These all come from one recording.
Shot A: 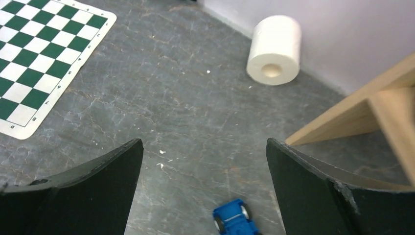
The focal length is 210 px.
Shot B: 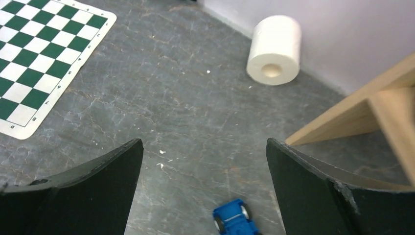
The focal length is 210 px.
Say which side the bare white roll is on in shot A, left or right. right
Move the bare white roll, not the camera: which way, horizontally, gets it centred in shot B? left
